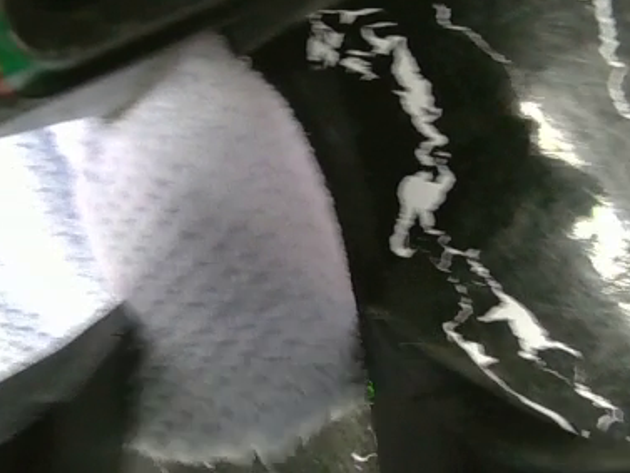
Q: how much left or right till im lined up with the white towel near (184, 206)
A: Left 1.1 cm.
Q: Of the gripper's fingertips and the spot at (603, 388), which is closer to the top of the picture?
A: The gripper's fingertips.
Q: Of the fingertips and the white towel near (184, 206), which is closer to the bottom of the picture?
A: The fingertips.
